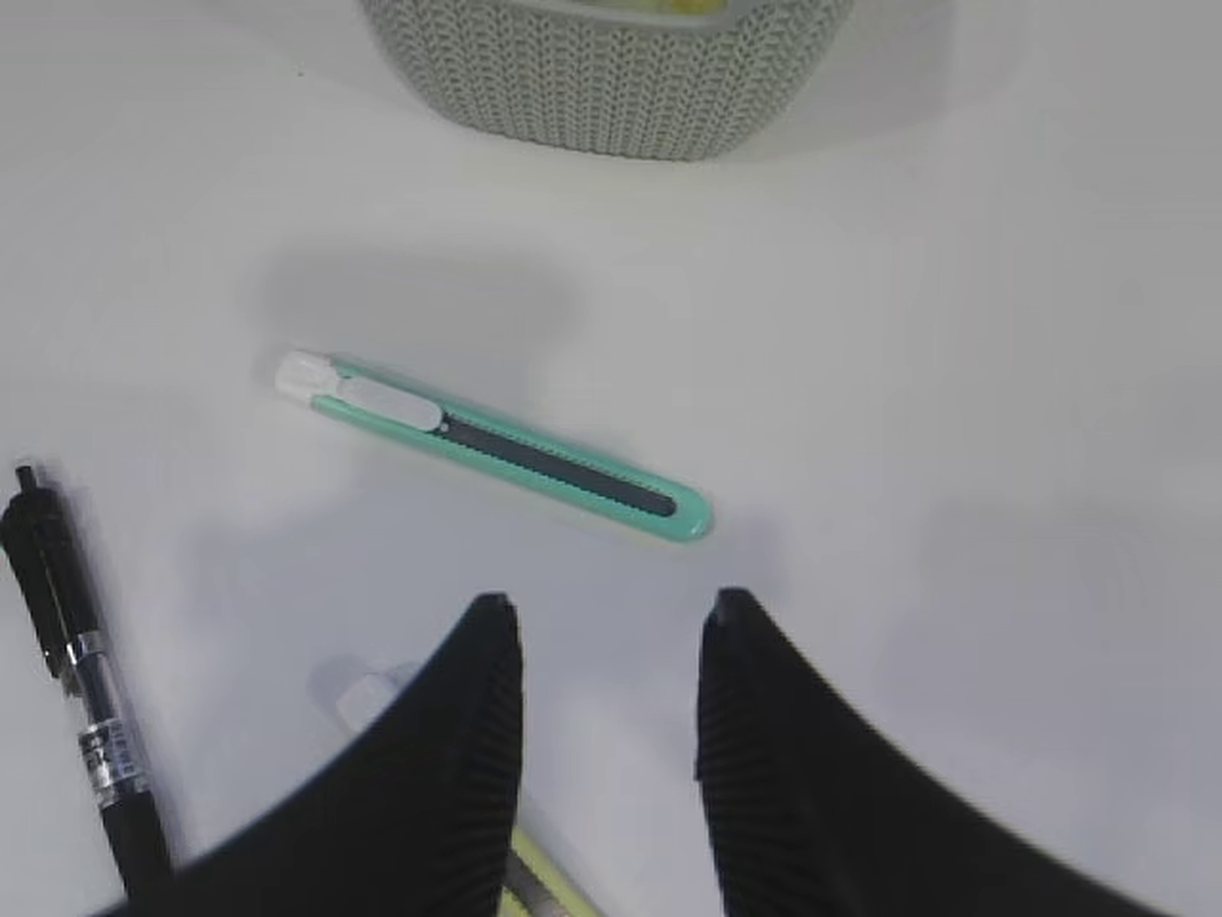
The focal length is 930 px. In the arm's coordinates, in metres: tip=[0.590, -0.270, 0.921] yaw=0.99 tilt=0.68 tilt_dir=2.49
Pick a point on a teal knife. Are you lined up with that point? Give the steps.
Teal knife: at (497, 449)
Spot straight below the gripper: (566, 640)
Error right in the image ≈ -0.020 m
Error up in the image ≈ 0.053 m
Image right, in the arm's axes = (cos(yaw), sin(yaw)) = (cos(0.99), sin(0.99)) = (0.549, 0.836)
Image up, in the arm's axes = (-sin(yaw), cos(yaw)) = (-0.836, 0.549)
Move = error right * image right + error up * image up = -0.020 * (0.549, 0.836) + 0.053 * (-0.836, 0.549) = (-0.055, 0.012) m
Goal = tip + move = (0.590, -0.270) + (-0.055, 0.012) = (0.535, -0.258) m
Distance to move = sqrt((-0.055)^2 + 0.012^2) = 0.056 m
Lined up (within 0.02 m)? 0.056 >= 0.02, so no
